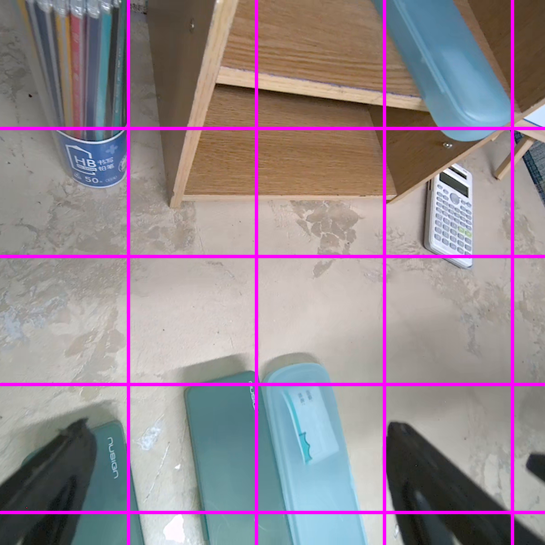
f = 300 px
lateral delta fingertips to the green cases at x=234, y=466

left: 7 mm

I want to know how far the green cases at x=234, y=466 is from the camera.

254 mm

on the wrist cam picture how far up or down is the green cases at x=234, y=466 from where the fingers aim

down: 167 mm

